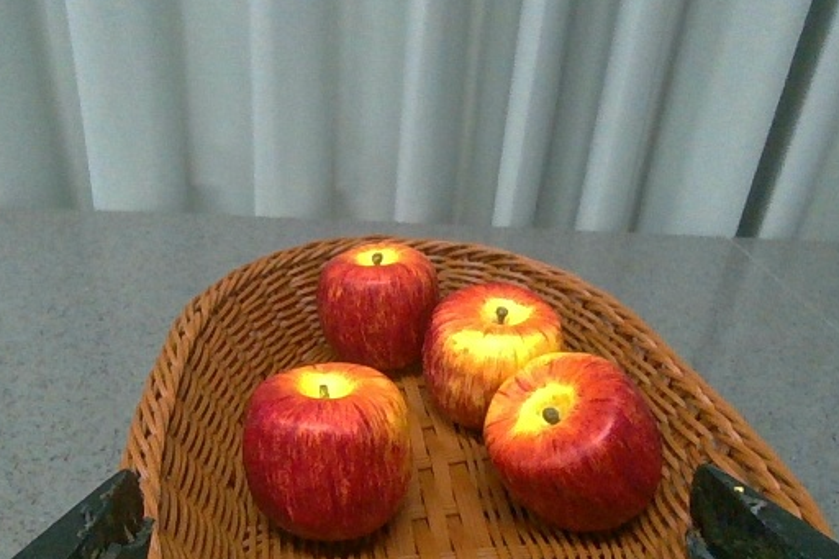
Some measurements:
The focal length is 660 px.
Query: Would lining up on the woven wicker basket located at (199, 348) mean heading right?
Result: nope
